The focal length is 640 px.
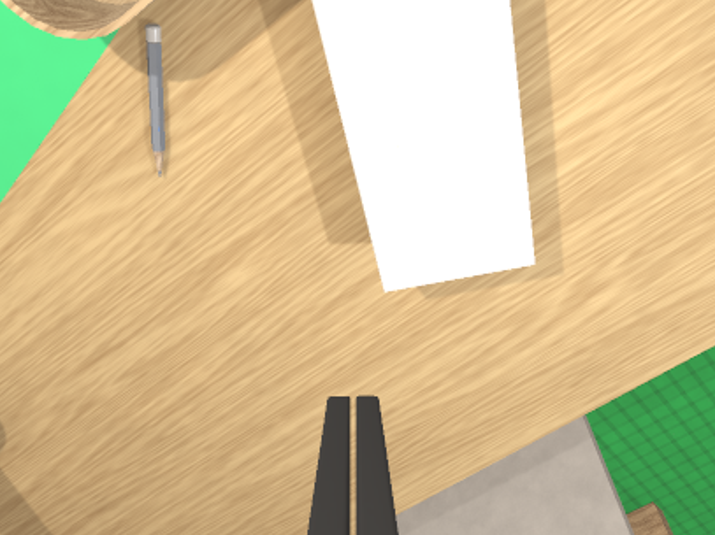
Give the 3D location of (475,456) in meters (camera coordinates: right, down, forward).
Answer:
(0.108, 0.172, 0.603)

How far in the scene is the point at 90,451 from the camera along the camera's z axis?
0.59m

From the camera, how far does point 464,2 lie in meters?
0.31

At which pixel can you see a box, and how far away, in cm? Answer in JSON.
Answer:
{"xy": [429, 95], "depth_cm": 34.1}

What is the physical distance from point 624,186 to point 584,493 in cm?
122.4

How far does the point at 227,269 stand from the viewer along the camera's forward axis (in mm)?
479

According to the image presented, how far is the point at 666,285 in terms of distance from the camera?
49.2 cm

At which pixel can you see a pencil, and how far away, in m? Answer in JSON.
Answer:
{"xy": [155, 92], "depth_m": 0.392}

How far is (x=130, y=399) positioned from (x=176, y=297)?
0.12 meters

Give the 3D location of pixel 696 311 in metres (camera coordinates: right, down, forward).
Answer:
(0.270, 0.034, 0.507)

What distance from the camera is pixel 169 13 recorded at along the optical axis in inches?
14.66

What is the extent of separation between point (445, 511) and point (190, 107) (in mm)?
1536

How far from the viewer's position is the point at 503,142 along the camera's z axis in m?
0.36

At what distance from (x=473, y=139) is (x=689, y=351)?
30.8cm

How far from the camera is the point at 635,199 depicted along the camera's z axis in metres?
0.45

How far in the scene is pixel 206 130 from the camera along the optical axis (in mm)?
416
